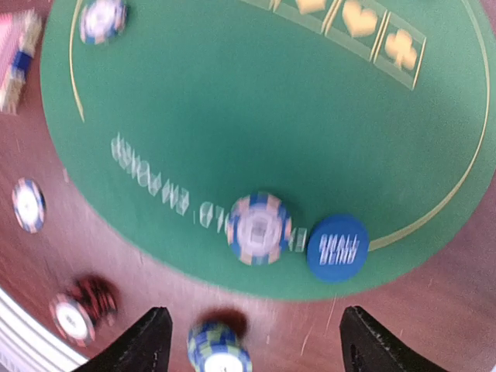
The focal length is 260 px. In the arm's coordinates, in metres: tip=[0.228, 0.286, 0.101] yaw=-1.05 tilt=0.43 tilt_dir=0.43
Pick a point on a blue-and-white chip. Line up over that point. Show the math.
Blue-and-white chip: pixel (259, 225)
Spot straight below the gripper: (250, 263)
Offset right in the picture ≈ 0.004 m
Offset up in the picture ≈ 0.030 m
Picture right, in the arm's axes = (cos(yaw), sin(yaw)) = (cos(-1.05), sin(-1.05)) = (0.498, -0.867)
Picture up, in the arm's axes = (-sin(yaw), cos(yaw)) = (0.867, 0.498)
Move = offset right * picture right + offset up * picture up = 0.004 * (0.498, -0.867) + 0.030 * (0.867, 0.498) = (0.028, 0.011) m
Goal = tip + move = (0.228, 0.286) + (0.028, 0.011) = (0.256, 0.297) m
Length of the move = sqrt(0.028^2 + 0.011^2) = 0.030 m
Lined up before the move (within 0.02 m)? 0.030 >= 0.02, so no
